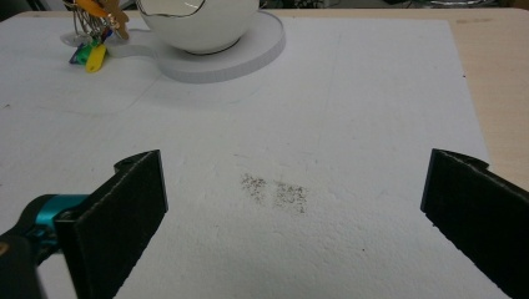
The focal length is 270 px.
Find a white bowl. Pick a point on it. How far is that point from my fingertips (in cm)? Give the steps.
Where the fingertips would meet: pixel (285, 170), depth ~ 11.2 cm
White bowl: pixel (201, 26), depth ~ 26.9 cm
Ahead = object depth - fingertip depth = 26.9 - 11.2 = 15.7 cm
Right of the fingertips ~ -7.1 cm
Down from the fingertips ~ -13.1 cm
Distance = sqrt(ahead**2 + right**2 + down**2) = sqrt(15.7**2 + (-7.1)**2 + (-13.1)**2) = 21.6 cm
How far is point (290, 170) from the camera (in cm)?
20.7
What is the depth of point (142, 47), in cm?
35.8
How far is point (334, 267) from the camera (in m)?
0.156
